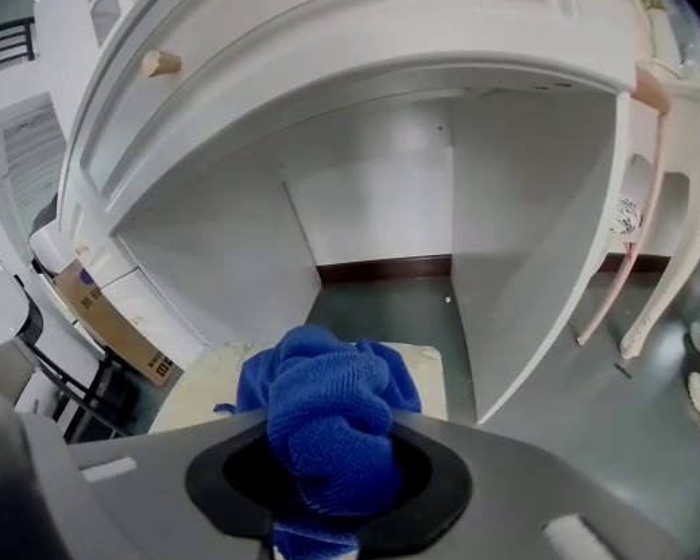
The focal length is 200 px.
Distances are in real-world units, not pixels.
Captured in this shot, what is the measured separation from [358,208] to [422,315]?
448mm

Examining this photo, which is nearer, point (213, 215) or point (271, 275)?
point (213, 215)

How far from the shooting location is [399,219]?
0.73 m

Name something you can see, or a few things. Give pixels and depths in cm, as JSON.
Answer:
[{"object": "bunched blue terry", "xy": [329, 414], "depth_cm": 6.2}]

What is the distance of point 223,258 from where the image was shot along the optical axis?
1.453 feet

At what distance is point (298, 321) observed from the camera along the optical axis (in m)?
0.76

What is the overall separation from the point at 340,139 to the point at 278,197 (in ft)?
0.94

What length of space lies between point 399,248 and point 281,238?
45.5cm

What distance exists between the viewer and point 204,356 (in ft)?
0.56

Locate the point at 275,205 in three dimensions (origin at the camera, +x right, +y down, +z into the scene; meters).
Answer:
(-0.253, -0.262, 0.666)

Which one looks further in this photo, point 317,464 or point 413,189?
point 413,189

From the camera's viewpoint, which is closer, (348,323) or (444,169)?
(444,169)

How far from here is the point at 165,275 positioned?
11.81 inches

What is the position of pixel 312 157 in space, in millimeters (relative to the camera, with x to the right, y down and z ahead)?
(-122, -422, 642)

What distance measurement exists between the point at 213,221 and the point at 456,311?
77.6 cm

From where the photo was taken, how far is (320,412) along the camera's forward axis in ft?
0.20

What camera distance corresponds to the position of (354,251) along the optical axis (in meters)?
0.85

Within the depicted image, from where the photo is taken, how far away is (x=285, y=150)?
63.5 centimetres
